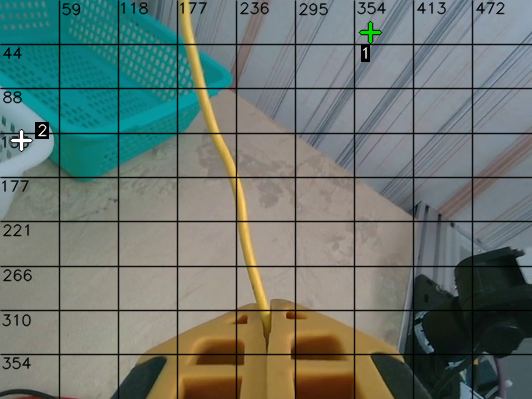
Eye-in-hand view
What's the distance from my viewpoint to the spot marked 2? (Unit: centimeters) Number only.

26.9

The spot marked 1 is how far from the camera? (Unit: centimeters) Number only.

55.4

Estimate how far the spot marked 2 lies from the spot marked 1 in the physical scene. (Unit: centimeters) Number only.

53.8

